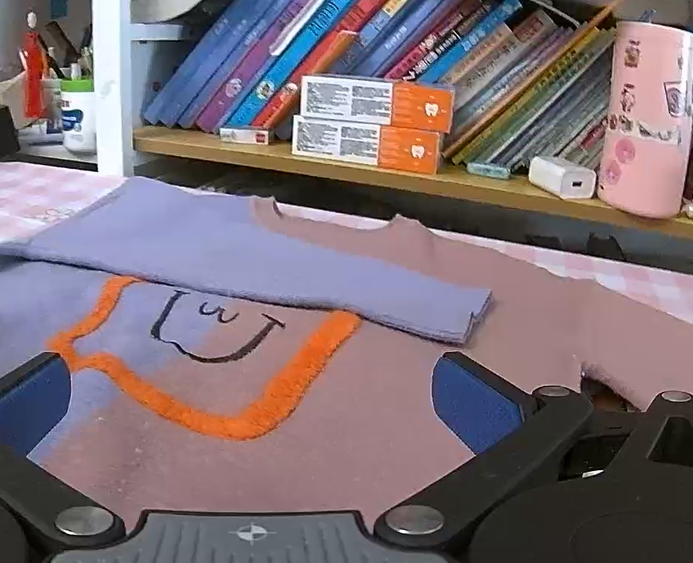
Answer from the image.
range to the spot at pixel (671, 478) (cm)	6.4
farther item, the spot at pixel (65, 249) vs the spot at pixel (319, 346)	spot at pixel (65, 249)
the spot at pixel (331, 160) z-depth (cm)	53.5
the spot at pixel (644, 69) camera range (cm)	40.3
